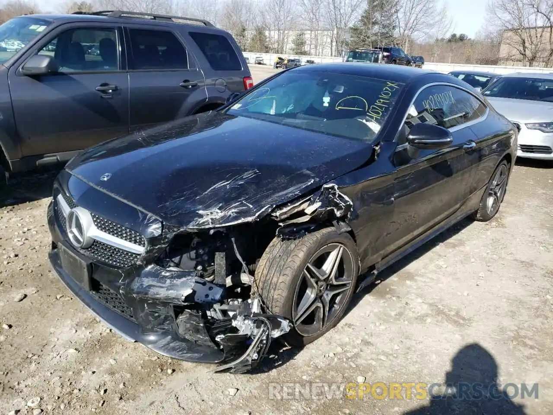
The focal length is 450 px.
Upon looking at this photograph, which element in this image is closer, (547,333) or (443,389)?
(443,389)

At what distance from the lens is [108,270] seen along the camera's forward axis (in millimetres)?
2459

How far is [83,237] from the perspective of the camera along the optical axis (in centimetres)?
256

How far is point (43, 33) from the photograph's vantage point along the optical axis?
4.77 metres

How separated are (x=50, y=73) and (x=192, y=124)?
6.94 ft

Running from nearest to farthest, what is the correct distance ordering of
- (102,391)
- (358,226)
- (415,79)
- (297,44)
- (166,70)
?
(102,391)
(358,226)
(415,79)
(166,70)
(297,44)

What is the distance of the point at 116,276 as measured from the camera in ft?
7.98

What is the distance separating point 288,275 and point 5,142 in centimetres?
357

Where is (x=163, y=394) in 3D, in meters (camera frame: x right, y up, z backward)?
(-0.63, -1.05, -2.50)

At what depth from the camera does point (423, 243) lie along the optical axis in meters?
3.89

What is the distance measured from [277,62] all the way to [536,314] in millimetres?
42023

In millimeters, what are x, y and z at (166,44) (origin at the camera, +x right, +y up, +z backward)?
(-1425, 2122, -5809)

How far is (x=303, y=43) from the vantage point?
5375 centimetres

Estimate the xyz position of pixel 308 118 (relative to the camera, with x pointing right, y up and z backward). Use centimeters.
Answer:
(26, 72, -359)

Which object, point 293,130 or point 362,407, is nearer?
point 362,407

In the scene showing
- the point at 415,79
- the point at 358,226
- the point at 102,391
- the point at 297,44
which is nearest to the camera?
the point at 102,391

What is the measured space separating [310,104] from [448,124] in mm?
1282

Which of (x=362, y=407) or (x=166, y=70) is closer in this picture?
(x=362, y=407)

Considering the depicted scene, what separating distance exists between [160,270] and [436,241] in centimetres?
339

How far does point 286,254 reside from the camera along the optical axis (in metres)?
2.60

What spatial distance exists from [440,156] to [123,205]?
2549 mm

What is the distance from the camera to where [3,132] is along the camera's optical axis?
446 centimetres

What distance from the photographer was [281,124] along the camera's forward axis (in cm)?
354
